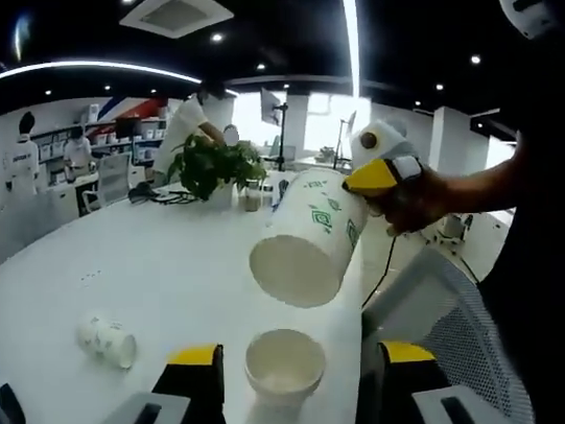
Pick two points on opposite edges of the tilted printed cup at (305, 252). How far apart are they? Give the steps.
Actual span ≈ 8.5 cm
Edges: (278, 299), (342, 189)
Span in the image = √((342 − 278)² + (299 − 189)²) = 127 px
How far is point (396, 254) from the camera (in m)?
2.566
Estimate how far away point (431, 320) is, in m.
0.268
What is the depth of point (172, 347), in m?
0.271
